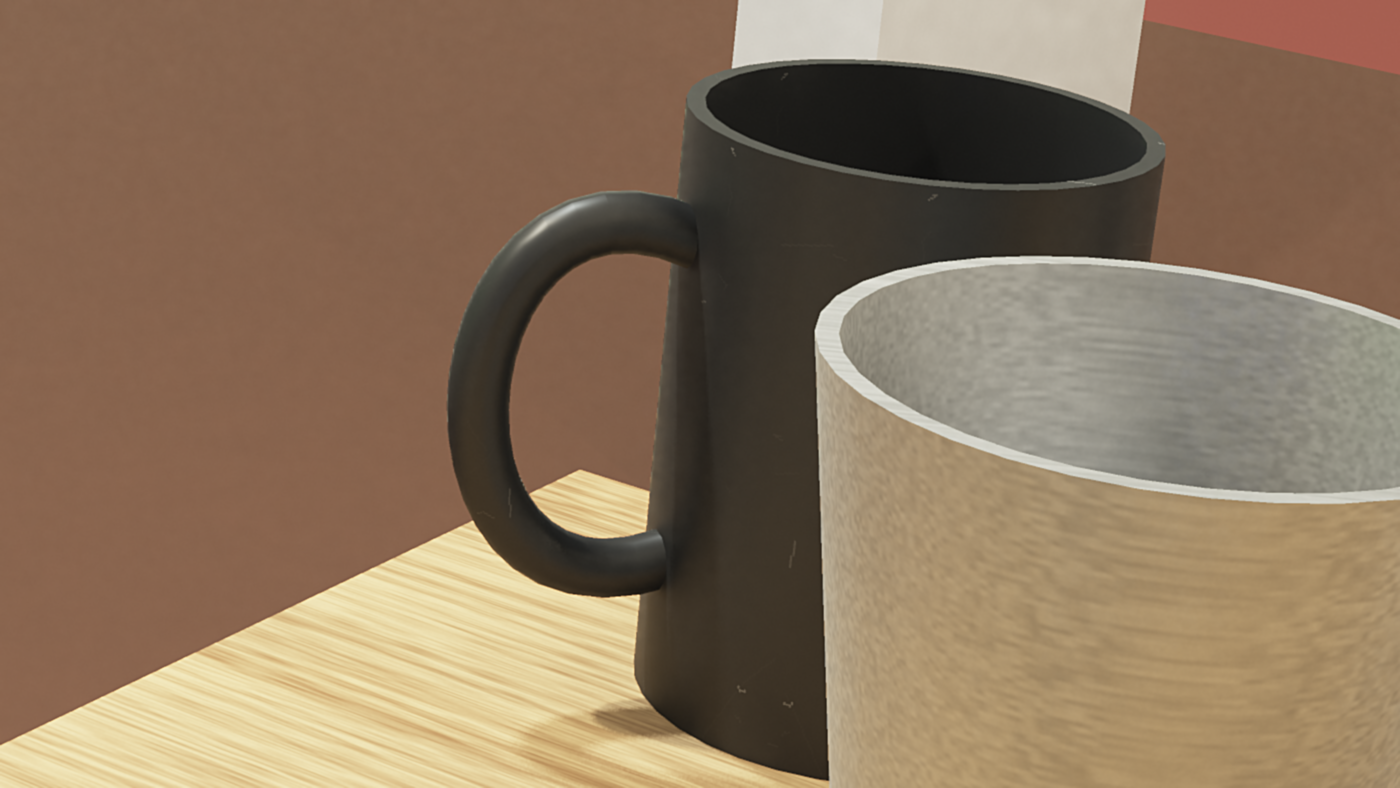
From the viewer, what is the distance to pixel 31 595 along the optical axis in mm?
2651

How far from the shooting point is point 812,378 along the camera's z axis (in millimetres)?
487

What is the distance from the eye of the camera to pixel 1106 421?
0.445 m

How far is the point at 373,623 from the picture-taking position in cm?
54.8

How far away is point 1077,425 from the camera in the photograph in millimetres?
445

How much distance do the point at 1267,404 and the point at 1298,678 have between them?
0.075 meters

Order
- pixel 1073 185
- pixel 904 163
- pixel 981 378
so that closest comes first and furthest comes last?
pixel 981 378
pixel 1073 185
pixel 904 163

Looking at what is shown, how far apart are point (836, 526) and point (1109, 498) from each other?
46mm

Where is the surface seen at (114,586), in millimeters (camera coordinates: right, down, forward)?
(-492, 162, 2683)

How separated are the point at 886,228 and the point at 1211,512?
0.413 ft

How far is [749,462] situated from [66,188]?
3.333 m

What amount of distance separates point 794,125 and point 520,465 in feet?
8.209

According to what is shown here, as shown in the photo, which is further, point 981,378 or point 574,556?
point 574,556

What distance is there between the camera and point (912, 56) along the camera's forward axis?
277.2 centimetres

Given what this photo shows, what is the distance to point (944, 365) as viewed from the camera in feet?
1.427

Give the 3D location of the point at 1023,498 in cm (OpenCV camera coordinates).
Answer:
(3.7, 1.2, 36.6)

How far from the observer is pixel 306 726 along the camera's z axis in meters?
0.508

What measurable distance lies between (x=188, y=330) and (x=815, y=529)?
286.7cm

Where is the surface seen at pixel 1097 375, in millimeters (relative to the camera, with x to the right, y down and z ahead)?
(55, -3, 444)

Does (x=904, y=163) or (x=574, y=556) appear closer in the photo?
(x=574, y=556)

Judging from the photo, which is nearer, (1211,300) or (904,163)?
(1211,300)

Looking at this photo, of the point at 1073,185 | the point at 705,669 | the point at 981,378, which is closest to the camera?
the point at 981,378

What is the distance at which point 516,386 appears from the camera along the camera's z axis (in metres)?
3.239
